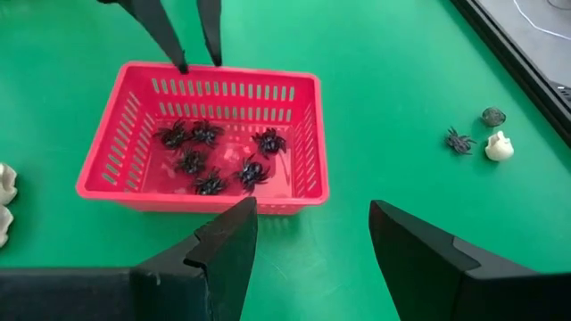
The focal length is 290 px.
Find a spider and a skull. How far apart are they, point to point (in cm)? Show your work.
Spider: pixel (460, 141), depth ≈ 29.5 cm
Skull: pixel (498, 145), depth ≈ 28.1 cm
Difference across the image ≈ 3.0 cm
Depth difference = 29.5 - 28.1 = 1.4 cm
Distance = √(difference across the image² + depth difference²) = √(3.0² + 1.4²) = 3.3 cm
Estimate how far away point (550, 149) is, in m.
0.31
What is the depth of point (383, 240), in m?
0.09
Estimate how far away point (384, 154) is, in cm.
28.1
